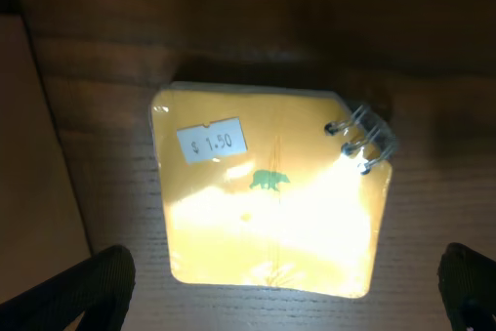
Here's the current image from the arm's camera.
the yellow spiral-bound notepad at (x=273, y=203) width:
77 mm
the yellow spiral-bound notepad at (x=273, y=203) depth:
109 mm
